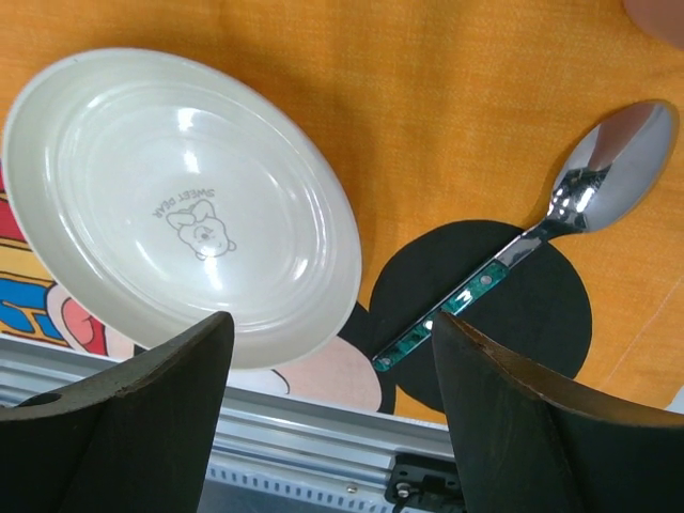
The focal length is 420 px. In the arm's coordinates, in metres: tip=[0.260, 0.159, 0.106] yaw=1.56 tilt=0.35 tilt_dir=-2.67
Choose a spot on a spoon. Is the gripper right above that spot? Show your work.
Spoon: pixel (613, 166)
Going straight down, the gripper lands at: (355, 232)
Offset right in the picture: about 0.115 m
Offset up in the picture: about 0.034 m
Picture right, in the arm's axes = (cos(yaw), sin(yaw)) = (cos(1.56), sin(1.56)) = (0.011, 1.000)
Picture up, in the arm's axes = (-sin(yaw), cos(yaw)) = (-1.000, 0.011)
Move = offset right * picture right + offset up * picture up = 0.115 * (0.011, 1.000) + 0.034 * (-1.000, 0.011) = (-0.033, 0.115) m
New position = tip + move = (0.260, 0.159) + (-0.033, 0.115) = (0.227, 0.274) m
Distance to move = sqrt((-0.033)^2 + 0.115^2) = 0.120 m
Lined up (within 0.02 m)? 0.120 >= 0.02, so no
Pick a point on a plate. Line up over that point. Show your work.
Plate: pixel (172, 198)
Going straight down, the gripper lands at: (355, 232)
Offset right in the picture: about -0.107 m
Offset up in the picture: about -0.001 m
Picture right, in the arm's axes = (cos(yaw), sin(yaw)) = (cos(1.56), sin(1.56)) = (0.011, 1.000)
Picture up, in the arm's axes = (-sin(yaw), cos(yaw)) = (-1.000, 0.011)
Move = offset right * picture right + offset up * picture up = -0.107 * (0.011, 1.000) + (-0.001) * (-1.000, 0.011) = (0.000, -0.107) m
New position = tip + move = (0.260, 0.159) + (0.000, -0.107) = (0.260, 0.052) m
Distance to move = sqrt(0.000^2 + (-0.107)^2) = 0.107 m
Lined up to begin with (within 0.02 m)? 0.107 >= 0.02, so no
